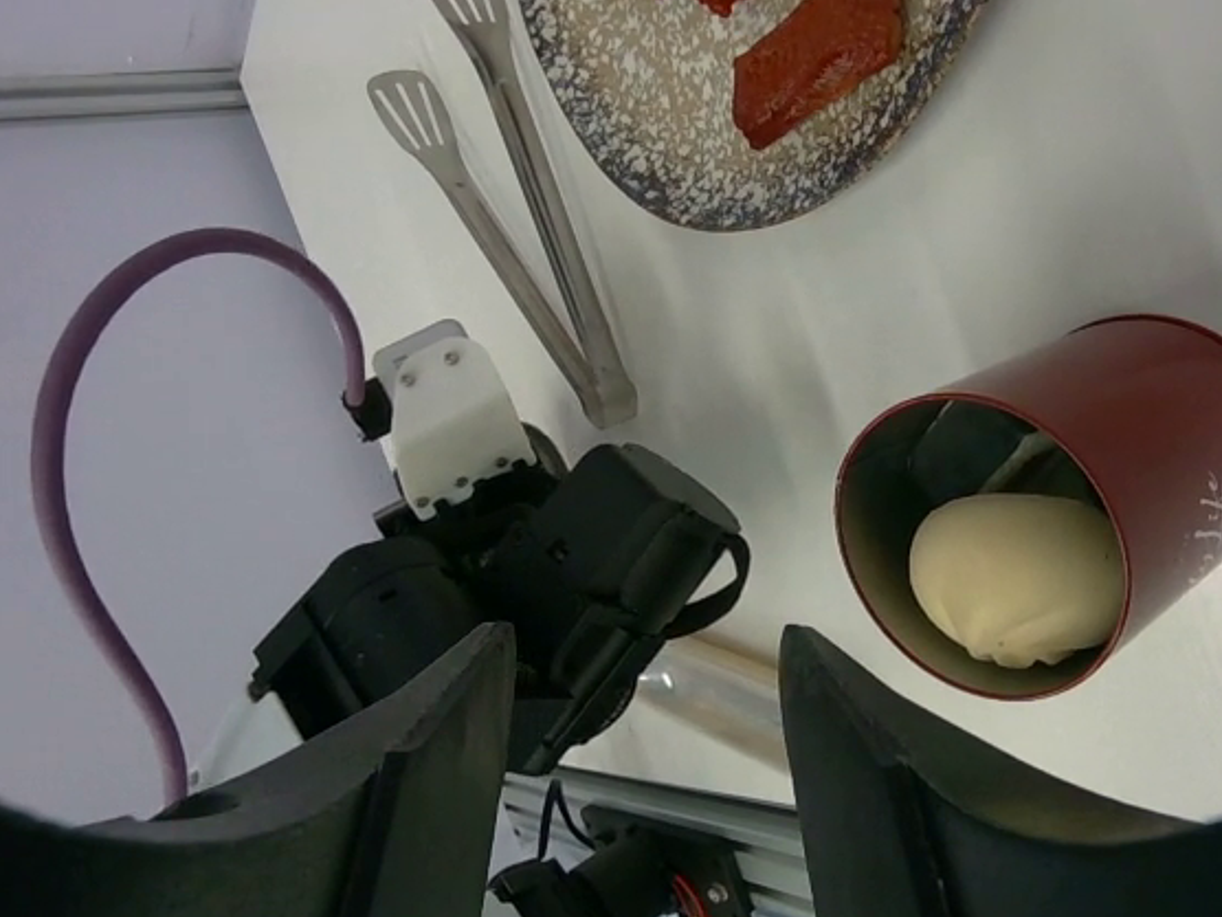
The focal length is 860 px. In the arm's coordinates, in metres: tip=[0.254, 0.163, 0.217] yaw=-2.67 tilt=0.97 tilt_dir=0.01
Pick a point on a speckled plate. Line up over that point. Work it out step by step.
Speckled plate: at (638, 67)
Where the gripper would land: (1057, 458)
Error right in the picture ≈ -0.251 m
Error up in the picture ≈ 0.091 m
Picture right, in the arm's axes = (cos(yaw), sin(yaw)) = (cos(-2.67), sin(-2.67)) = (-0.891, -0.454)
Picture up, in the arm's axes = (-sin(yaw), cos(yaw)) = (0.454, -0.891)
Move = error right × picture right + error up × picture up = -0.251 × (-0.891, -0.454) + 0.091 × (0.454, -0.891) = (0.265, 0.033) m
New position = tip + move = (0.254, 0.163) + (0.265, 0.033) = (0.519, 0.196) m
Length of the move = √(0.265² + 0.033²) = 0.267 m
Lined up before the move (within 0.02 m)? 0.267 ≥ 0.02, so no
